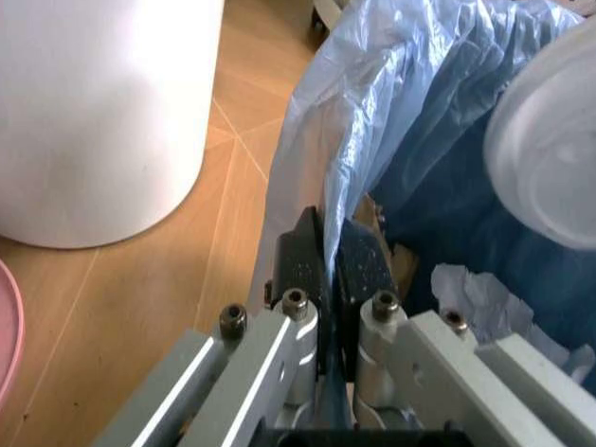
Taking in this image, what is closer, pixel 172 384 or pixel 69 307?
pixel 172 384

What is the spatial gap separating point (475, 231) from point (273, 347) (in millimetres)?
228

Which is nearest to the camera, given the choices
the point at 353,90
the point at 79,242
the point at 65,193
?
the point at 353,90

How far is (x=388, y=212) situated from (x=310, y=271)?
174 millimetres

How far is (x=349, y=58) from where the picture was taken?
5.40 inches

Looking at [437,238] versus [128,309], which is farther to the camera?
[128,309]

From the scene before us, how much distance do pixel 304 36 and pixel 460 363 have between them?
0.902m

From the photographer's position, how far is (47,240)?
37.3cm

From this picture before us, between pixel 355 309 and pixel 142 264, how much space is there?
40.2 cm

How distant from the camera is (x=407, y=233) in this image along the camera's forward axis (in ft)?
0.895

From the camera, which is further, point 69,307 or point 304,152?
point 69,307

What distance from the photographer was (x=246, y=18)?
797mm

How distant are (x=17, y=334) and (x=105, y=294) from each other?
3.40 inches

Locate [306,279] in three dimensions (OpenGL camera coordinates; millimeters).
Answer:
(3, -14, -99)

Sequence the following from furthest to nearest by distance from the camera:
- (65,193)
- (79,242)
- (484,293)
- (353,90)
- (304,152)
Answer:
(79,242) > (65,193) > (484,293) > (304,152) > (353,90)

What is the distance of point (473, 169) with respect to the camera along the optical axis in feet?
0.719

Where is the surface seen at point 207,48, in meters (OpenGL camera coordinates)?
(-0.103, 0.151, -0.352)

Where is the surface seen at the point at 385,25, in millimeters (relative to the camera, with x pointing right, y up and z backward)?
(39, 66, -136)

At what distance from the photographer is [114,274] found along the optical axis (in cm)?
40.1

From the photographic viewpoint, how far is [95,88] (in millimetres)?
277

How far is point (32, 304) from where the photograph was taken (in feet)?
1.160

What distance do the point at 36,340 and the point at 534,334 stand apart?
0.484 m

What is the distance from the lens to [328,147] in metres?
0.124
